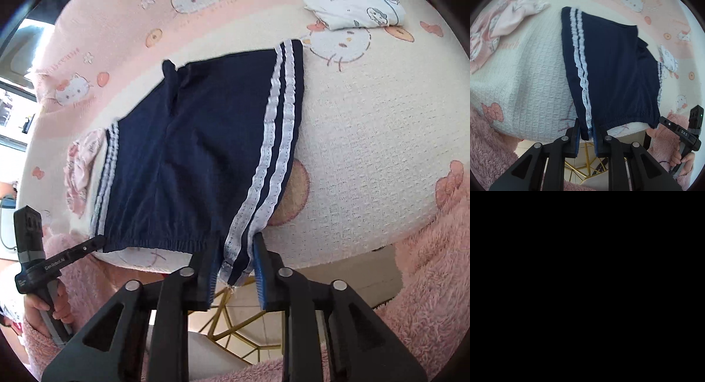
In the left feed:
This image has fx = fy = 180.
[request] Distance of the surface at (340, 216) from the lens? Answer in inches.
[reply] 5.7 inches.
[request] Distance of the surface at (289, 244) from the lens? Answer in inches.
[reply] 6.4 inches.
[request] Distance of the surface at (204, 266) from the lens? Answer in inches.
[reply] 3.5 inches.
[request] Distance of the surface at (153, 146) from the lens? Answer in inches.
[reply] 10.1 inches.
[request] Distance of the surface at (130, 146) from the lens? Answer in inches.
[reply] 11.8 inches.
